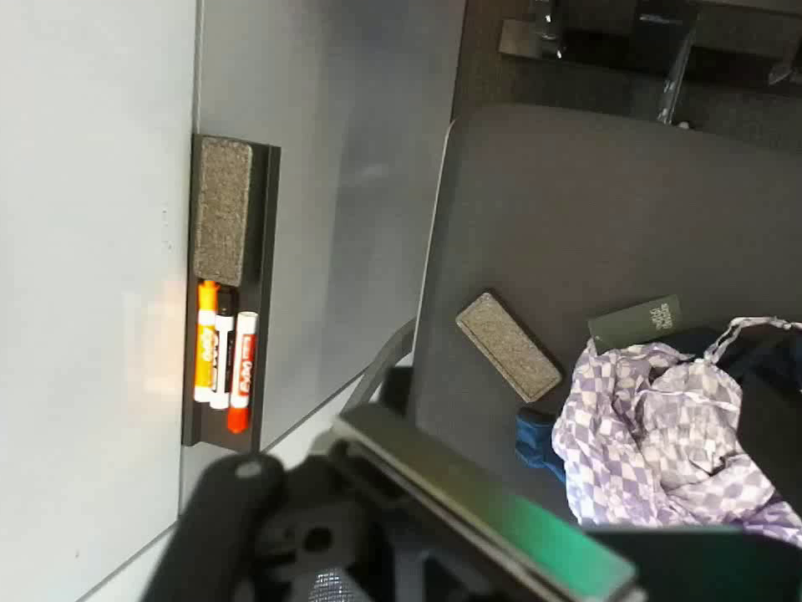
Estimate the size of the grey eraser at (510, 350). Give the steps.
Real size ≈ 13.0 cm
Edges: (470, 303), (548, 393)
Size in the image = √((548 − 470)² + (393 − 303)²) = 119 px
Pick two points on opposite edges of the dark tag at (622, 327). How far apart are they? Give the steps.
Real size ≈ 9.6 cm
Edges: (589, 335), (681, 313)
Size in the image = √((681 − 589)² + (335 − 313)²) = 95 px
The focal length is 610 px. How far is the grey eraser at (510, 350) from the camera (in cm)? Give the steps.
Distance = focal length × real size / size in the image = 610 × 13.0 / 119 = 66.6 cm
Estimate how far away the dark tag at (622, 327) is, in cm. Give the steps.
Distance = focal length × real size / size in the image = 610 × 9.6 / 95 = 61.6 cm
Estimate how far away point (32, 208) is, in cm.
39.8
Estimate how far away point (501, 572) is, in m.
0.08
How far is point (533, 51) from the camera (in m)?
1.27
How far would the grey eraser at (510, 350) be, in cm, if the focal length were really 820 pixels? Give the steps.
Distance = focal length × real size / size in the image = 820 × 13.0 / 119 = 89.6 cm
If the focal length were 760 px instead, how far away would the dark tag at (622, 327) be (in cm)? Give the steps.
Distance = focal length × real size / size in the image = 760 × 9.6 / 95 = 76.8 cm
